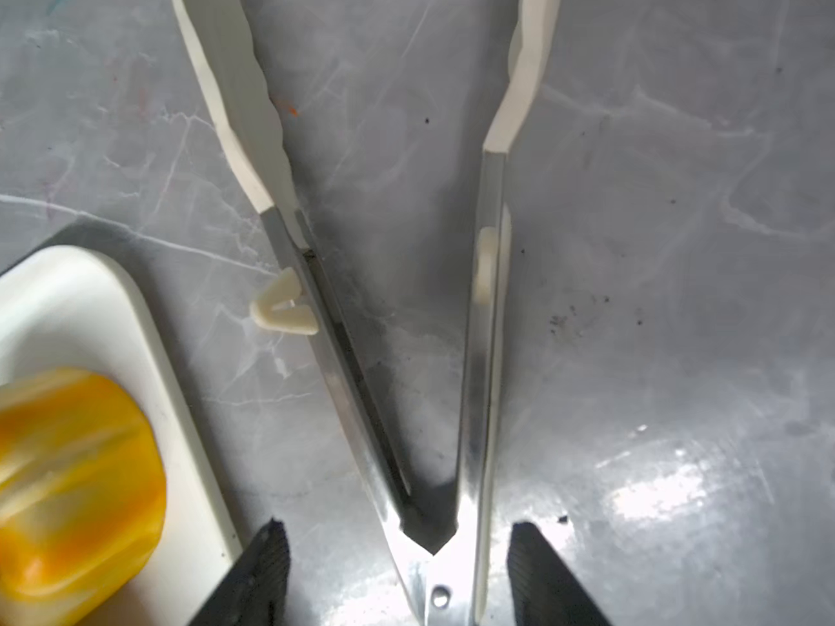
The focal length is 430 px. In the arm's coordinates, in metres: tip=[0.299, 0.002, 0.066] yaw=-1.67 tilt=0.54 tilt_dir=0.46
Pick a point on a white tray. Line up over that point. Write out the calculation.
White tray: pixel (62, 312)
Going straight down, the gripper lands at: (440, 453)
Error right in the image ≈ -0.159 m
Error up in the image ≈ 0.044 m
Image right, in the arm's axes = (cos(yaw), sin(yaw)) = (cos(-1.67), sin(-1.67)) = (-0.099, -0.995)
Image up, in the arm's axes = (-sin(yaw), cos(yaw)) = (0.995, -0.099)
Move = error right · image right + error up · image up = -0.159 · (-0.099, -0.995) + 0.044 · (0.995, -0.099) = (0.060, 0.154) m
Target = tip + move = (0.299, 0.002) + (0.060, 0.154) = (0.359, 0.156) m
Length of the move = √(0.060² + 0.154²) = 0.165 m
Already lined up (within 0.02 m)? 0.165 ≥ 0.02, so no
